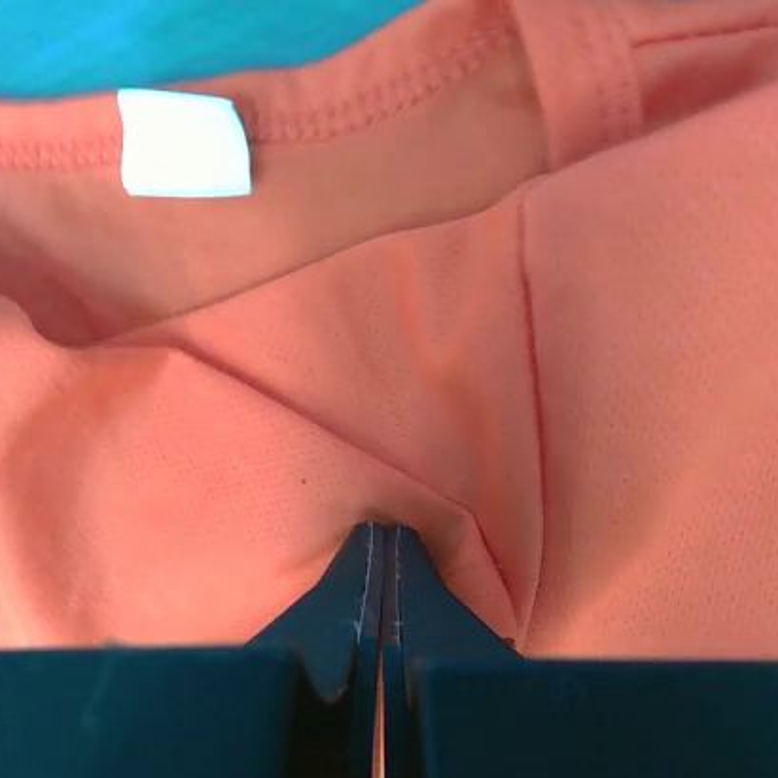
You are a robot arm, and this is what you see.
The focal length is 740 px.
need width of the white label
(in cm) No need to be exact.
2 cm
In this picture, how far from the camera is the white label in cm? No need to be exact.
13 cm
